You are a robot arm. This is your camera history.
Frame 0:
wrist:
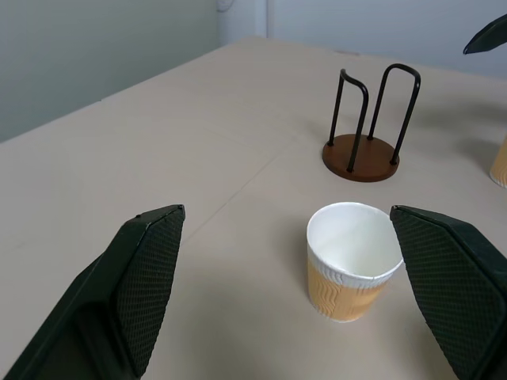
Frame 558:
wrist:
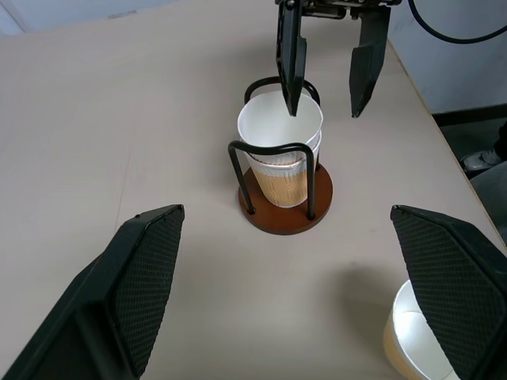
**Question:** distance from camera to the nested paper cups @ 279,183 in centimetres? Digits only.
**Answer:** 28.2

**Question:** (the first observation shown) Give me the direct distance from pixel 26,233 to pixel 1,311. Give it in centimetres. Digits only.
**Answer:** 8.9

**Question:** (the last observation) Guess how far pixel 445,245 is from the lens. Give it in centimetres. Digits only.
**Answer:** 7.4

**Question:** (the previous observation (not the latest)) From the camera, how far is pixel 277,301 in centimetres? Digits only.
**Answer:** 27.5

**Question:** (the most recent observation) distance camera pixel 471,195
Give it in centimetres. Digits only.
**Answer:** 32.2

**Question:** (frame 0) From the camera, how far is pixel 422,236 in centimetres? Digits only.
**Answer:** 8.5

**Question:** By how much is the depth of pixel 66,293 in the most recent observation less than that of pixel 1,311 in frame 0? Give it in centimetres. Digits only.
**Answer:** 21.2

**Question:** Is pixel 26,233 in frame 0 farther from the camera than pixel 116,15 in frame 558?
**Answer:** No.

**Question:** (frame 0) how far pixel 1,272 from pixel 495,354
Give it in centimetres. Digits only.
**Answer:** 38.2

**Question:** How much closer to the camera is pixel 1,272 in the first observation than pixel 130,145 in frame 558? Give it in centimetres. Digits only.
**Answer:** 10.8

